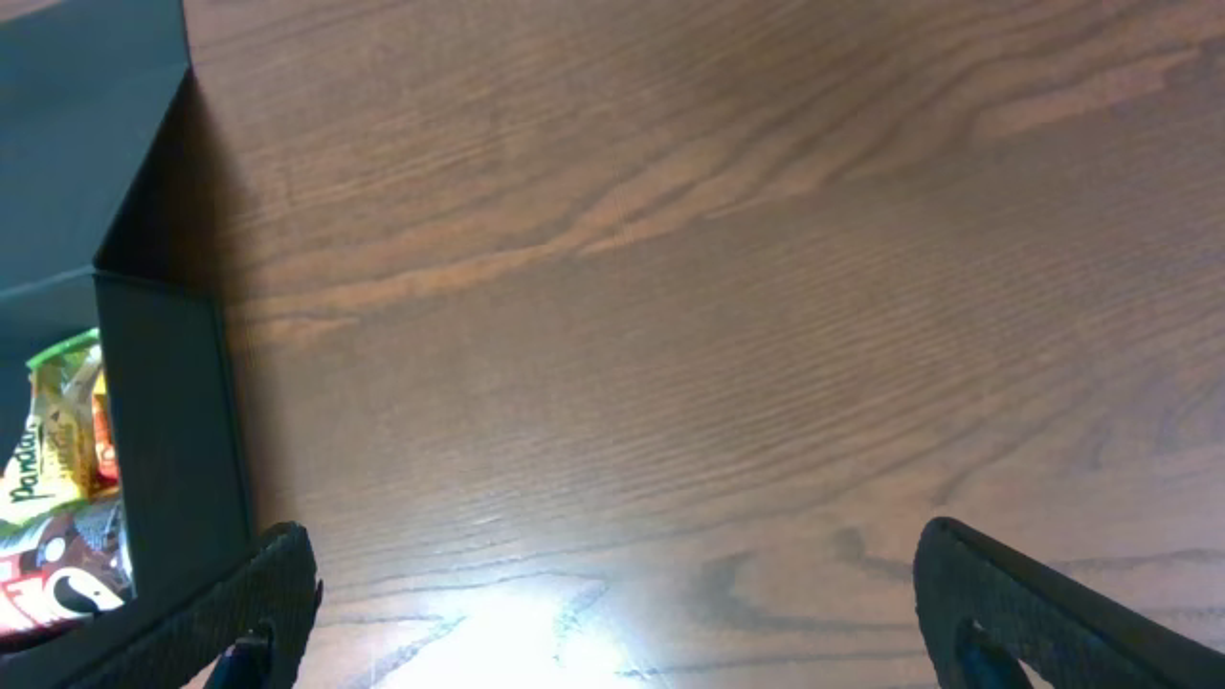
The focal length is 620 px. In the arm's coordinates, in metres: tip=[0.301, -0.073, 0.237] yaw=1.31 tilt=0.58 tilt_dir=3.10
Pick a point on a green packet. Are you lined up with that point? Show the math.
Green packet: at (52, 462)
Spot straight below the gripper: (671, 468)
Gap right in the picture: about -0.326 m
Gap up in the picture: about -0.001 m
Picture right, in the arm's axes = (cos(yaw), sin(yaw)) = (cos(1.31), sin(1.31)) = (0.258, 0.966)
Picture up, in the arm's axes = (-sin(yaw), cos(yaw)) = (-0.966, 0.258)
Move = gap right * picture right + gap up * picture up = -0.326 * (0.258, 0.966) + (-0.001) * (-0.966, 0.258) = (-0.083, -0.315) m
Goal = tip + move = (0.301, -0.073) + (-0.083, -0.315) = (0.218, -0.388) m
Length of the move = sqrt((-0.083)^2 + (-0.315)^2) = 0.326 m
Lined up (within 0.02 m)? 0.326 >= 0.02, so no
